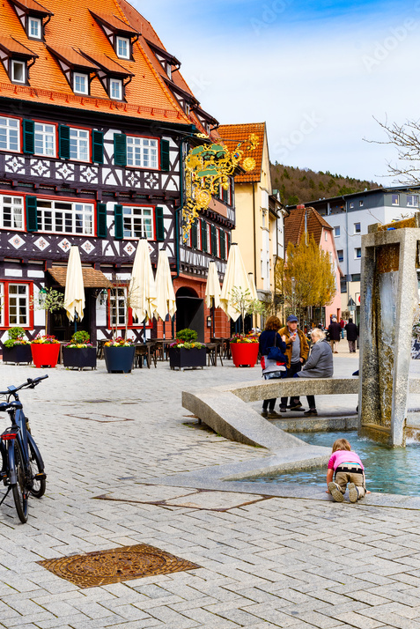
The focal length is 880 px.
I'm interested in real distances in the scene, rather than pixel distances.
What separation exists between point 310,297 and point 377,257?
52687 millimetres

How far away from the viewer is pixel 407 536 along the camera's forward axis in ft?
18.9

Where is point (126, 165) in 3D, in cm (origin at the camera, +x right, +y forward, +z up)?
(-359, 3765, 641)

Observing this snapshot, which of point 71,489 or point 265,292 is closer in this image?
point 71,489

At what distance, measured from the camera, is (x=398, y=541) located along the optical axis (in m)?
5.65

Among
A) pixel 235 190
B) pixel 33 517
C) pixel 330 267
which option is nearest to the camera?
pixel 33 517

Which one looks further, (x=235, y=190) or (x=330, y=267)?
(x=330, y=267)

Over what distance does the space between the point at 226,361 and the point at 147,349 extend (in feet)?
17.5

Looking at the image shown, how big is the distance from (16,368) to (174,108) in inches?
729

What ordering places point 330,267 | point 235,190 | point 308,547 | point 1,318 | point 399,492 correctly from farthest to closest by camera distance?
1. point 330,267
2. point 235,190
3. point 1,318
4. point 399,492
5. point 308,547

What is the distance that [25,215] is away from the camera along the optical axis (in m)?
34.4

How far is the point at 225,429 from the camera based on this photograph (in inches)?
420

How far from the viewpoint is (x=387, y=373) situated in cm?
1151

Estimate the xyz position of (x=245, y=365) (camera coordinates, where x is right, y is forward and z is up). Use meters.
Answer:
(1.10, 27.57, -1.59)

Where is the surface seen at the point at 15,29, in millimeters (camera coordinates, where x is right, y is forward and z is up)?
(-8225, 37020, 12041)

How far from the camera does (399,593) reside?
15.1ft

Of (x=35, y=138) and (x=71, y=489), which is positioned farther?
(x=35, y=138)

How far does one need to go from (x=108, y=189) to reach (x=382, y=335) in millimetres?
26701

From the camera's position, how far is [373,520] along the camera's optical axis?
6.30m

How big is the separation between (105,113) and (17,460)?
31340mm

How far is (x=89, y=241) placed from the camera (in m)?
36.4

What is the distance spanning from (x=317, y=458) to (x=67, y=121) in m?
29.9

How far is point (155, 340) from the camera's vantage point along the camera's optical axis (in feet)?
97.8
